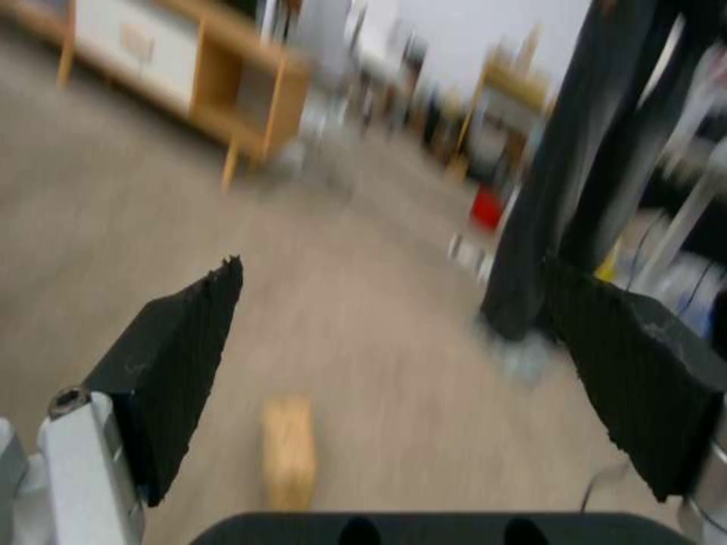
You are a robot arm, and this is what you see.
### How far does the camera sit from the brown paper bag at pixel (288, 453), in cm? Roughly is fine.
61 centimeters

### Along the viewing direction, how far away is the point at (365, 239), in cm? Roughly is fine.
159 centimeters

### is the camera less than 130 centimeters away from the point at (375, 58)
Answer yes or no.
no

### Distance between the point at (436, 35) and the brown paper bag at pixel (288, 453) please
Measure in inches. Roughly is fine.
145 inches

